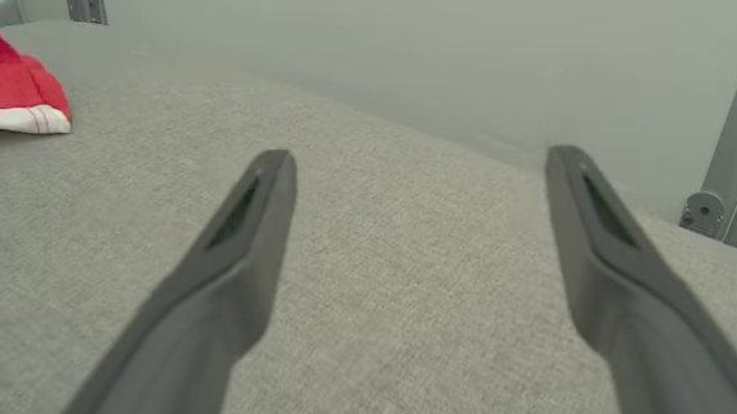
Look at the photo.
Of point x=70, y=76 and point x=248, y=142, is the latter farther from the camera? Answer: No
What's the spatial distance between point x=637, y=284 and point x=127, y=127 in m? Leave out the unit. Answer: 0.369
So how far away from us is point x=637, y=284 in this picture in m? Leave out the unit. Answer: 0.080
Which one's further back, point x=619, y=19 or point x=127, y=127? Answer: point x=619, y=19
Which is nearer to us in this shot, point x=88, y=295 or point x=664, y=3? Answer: point x=88, y=295
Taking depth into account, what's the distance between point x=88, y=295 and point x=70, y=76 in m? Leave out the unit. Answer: 0.243
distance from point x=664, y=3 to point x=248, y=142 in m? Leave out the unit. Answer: 0.403
